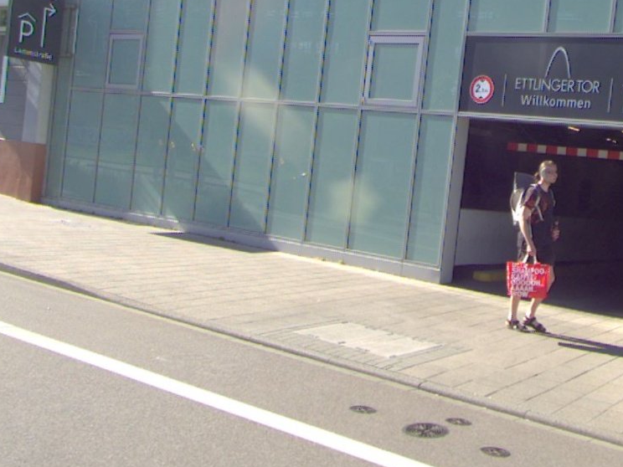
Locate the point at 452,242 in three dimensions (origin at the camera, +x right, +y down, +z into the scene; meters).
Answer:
(2.18, 0.14, 12.57)

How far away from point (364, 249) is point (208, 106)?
4.46m

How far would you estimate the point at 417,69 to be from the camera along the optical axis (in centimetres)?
1276

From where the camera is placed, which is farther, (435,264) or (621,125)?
(435,264)

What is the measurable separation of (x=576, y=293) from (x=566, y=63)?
156 inches

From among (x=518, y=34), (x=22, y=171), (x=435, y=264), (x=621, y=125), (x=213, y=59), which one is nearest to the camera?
(x=621, y=125)

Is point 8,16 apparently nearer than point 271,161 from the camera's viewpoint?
No

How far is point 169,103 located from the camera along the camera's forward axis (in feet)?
54.1

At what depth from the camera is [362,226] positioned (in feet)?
44.2

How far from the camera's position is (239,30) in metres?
15.4

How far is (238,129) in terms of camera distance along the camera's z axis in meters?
15.4

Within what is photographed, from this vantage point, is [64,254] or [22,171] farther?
[22,171]

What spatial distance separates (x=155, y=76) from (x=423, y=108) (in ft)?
21.0

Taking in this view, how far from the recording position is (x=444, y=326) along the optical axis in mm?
9431

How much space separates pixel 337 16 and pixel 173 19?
4.09m

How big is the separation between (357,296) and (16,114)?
38.0 feet

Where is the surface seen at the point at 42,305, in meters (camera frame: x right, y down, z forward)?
(-2.70, 0.70, 9.09)

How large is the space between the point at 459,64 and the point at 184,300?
5399 mm

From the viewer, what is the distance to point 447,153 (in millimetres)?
12450

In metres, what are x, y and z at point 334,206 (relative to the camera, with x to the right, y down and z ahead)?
(0.41, -0.43, 13.86)

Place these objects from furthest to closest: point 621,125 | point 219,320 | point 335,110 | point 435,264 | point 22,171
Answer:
1. point 22,171
2. point 335,110
3. point 435,264
4. point 621,125
5. point 219,320

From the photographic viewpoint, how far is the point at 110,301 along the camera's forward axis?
9.68 metres

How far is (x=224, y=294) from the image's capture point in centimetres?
1044
